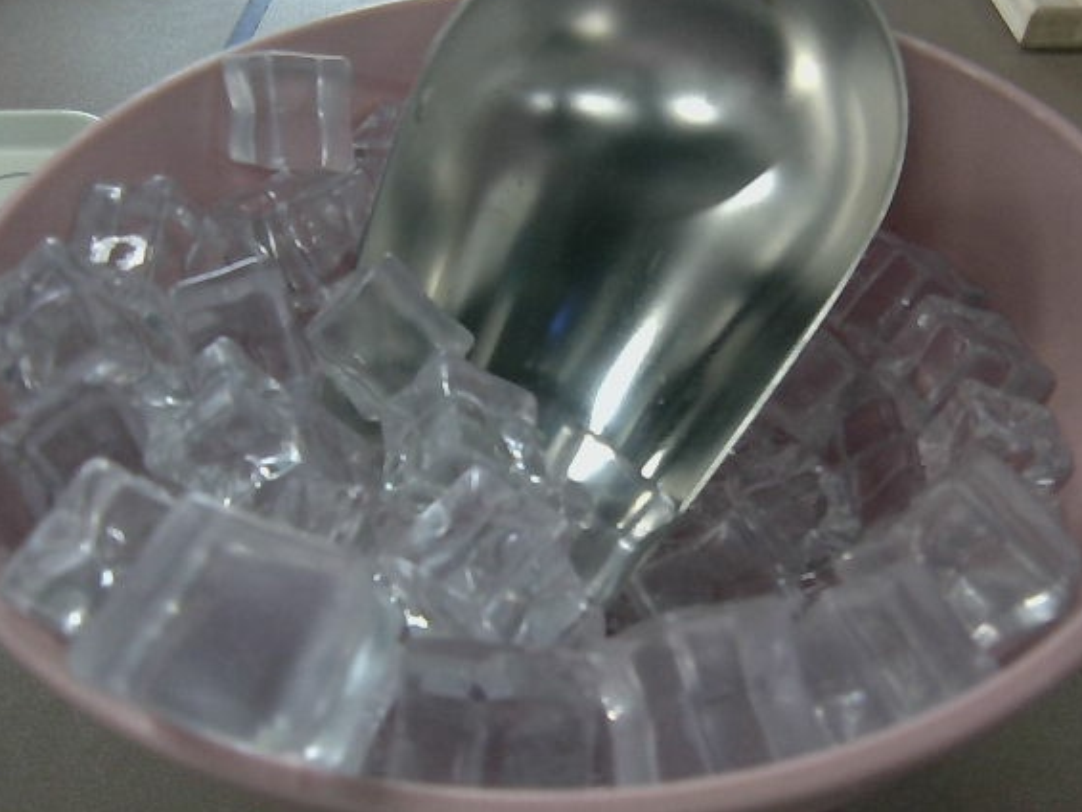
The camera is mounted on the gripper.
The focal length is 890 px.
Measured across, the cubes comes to 3.1 centimeters.
